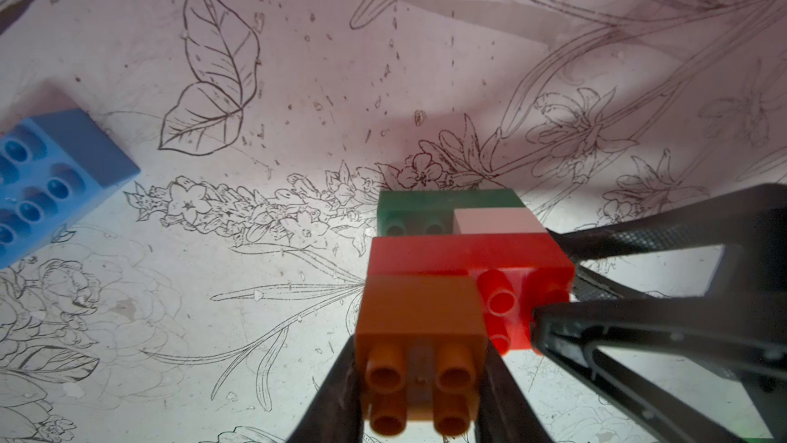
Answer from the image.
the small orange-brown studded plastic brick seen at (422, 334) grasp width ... 0.03 m.
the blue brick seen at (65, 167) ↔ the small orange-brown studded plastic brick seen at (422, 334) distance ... 0.14 m.
